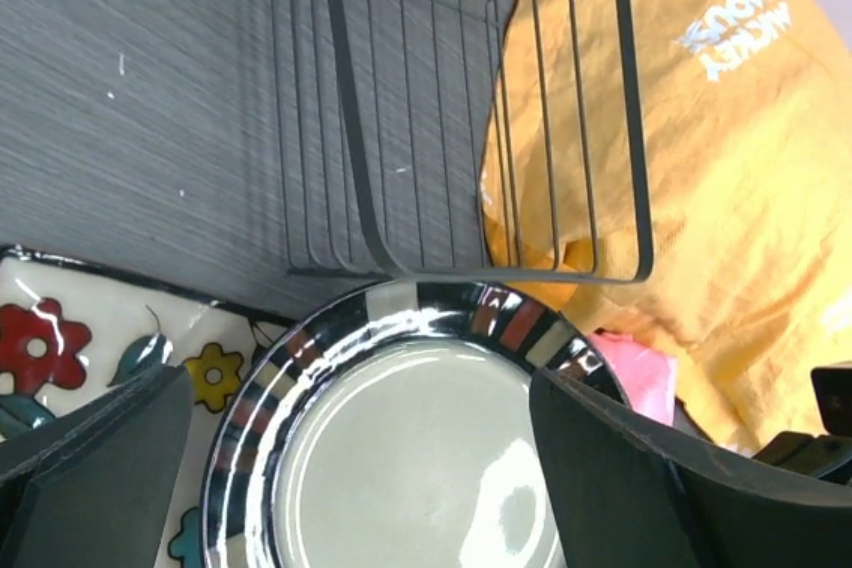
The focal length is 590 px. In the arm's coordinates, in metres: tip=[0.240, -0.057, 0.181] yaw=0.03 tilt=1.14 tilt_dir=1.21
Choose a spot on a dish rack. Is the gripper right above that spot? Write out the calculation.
Dish rack: pixel (389, 69)
Going straight down, the gripper lands at: (128, 377)
Gap right in the image ≈ 0.163 m
Gap up in the image ≈ 0.210 m
Image right, in the arm's axes = (cos(yaw), sin(yaw)) = (cos(0.03), sin(0.03)) = (1.000, 0.030)
Image up, in the arm's axes = (-sin(yaw), cos(yaw)) = (-0.030, 1.000)
Move = gap right * image right + gap up * image up = 0.163 * (1.000, 0.030) + 0.210 * (-0.030, 1.000) = (0.157, 0.215) m
New position = tip + move = (0.240, -0.057) + (0.157, 0.215) = (0.397, 0.158) m
Length of the move = sqrt(0.157^2 + 0.215^2) = 0.266 m
Lined up (within 0.02 m)? 0.266 >= 0.02, so no
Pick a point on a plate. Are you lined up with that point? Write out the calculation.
Plate: pixel (379, 528)
Going straight down, the gripper lands at: (128, 377)
Gap right in the image ≈ 0.097 m
Gap up in the image ≈ -0.071 m
Image right, in the arm's axes = (cos(yaw), sin(yaw)) = (cos(0.03), sin(0.03)) = (1.000, 0.030)
Image up, in the arm's axes = (-sin(yaw), cos(yaw)) = (-0.030, 1.000)
Move = gap right * image right + gap up * image up = 0.097 * (1.000, 0.030) + (-0.071) * (-0.030, 1.000) = (0.099, -0.068) m
New position = tip + move = (0.240, -0.057) + (0.099, -0.068) = (0.339, -0.125) m
Length of the move = sqrt(0.099^2 + (-0.068)^2) = 0.120 m
Lined up (within 0.02 m)? 0.120 >= 0.02, so no
